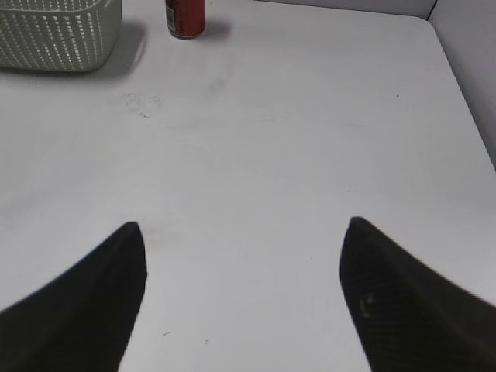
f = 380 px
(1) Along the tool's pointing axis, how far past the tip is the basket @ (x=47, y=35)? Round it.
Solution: Approximately 0.35 m
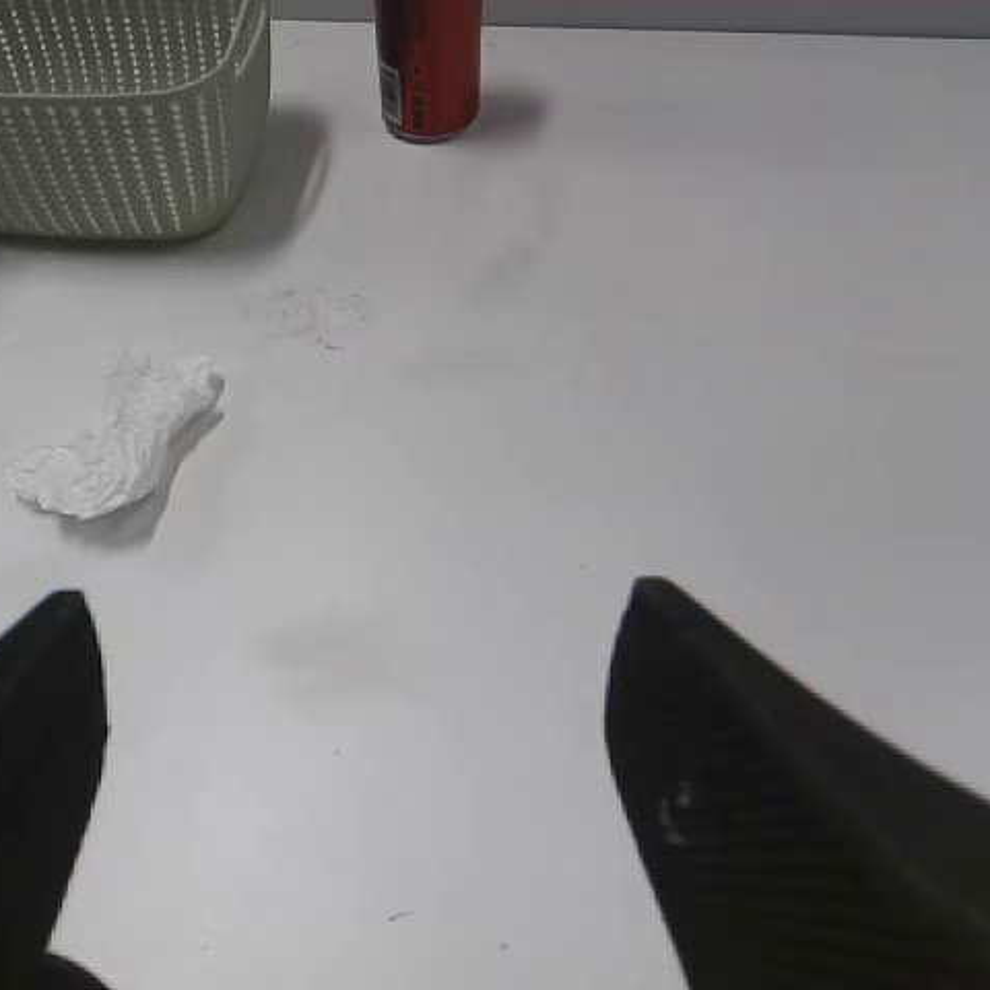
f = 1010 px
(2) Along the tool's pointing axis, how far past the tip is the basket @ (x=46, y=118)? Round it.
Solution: Approximately 0.37 m
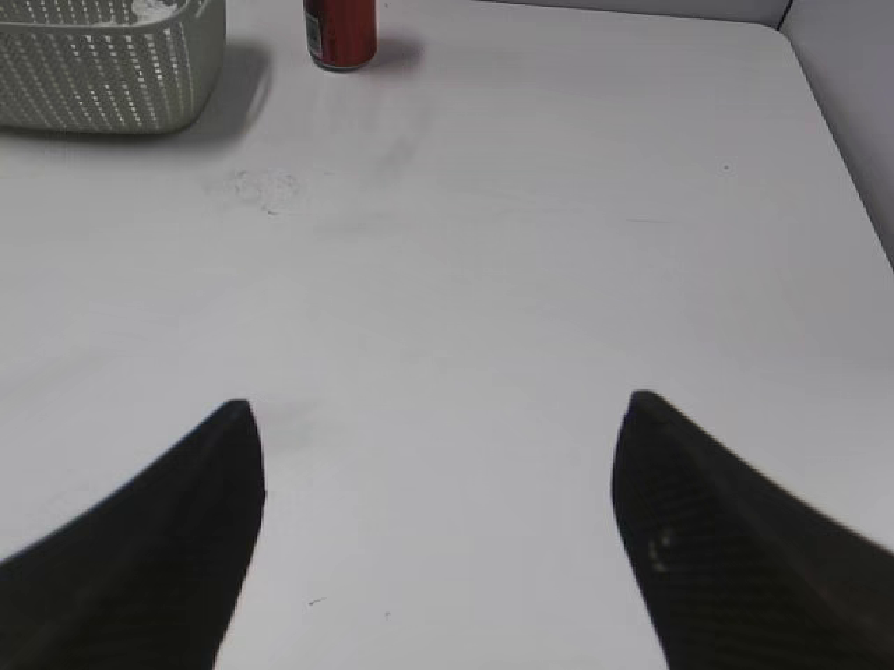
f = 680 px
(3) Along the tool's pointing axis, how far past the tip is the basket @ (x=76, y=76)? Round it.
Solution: Approximately 0.36 m
